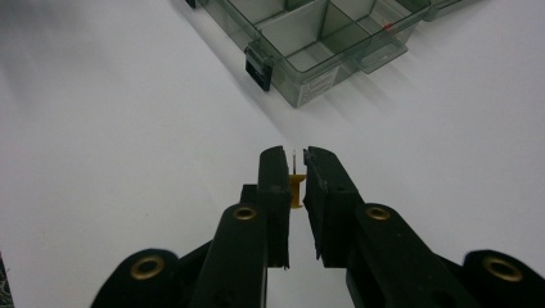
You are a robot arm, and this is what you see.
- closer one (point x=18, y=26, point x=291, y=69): point x=291, y=69
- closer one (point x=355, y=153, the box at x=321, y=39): point x=355, y=153
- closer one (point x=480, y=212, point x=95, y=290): point x=95, y=290
